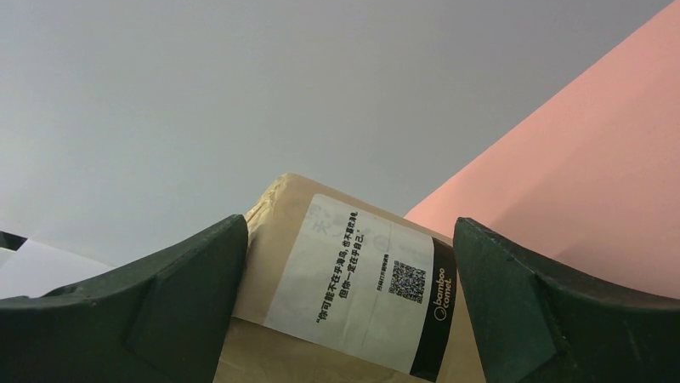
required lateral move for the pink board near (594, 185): right
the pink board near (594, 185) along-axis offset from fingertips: 1.1 centimetres
